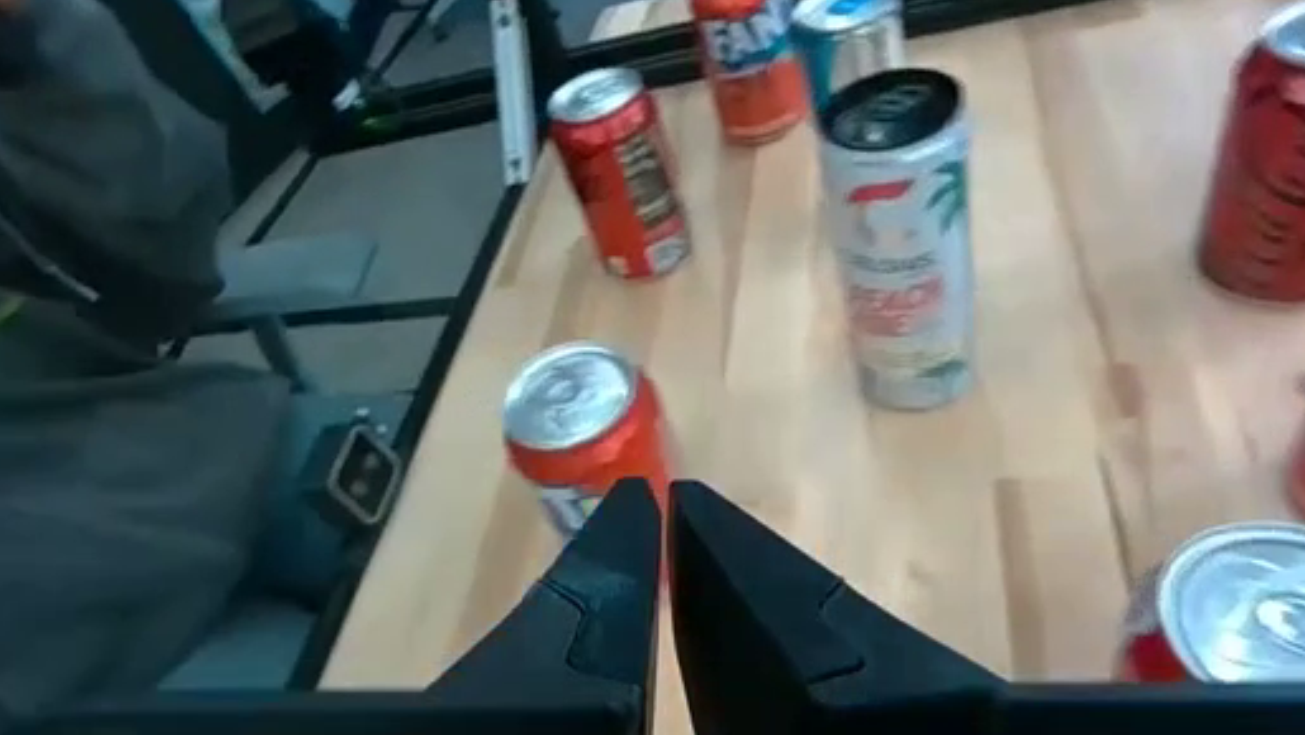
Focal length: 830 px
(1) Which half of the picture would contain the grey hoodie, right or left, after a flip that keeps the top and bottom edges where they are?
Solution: Right.
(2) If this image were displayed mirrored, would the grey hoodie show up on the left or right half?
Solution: Right.
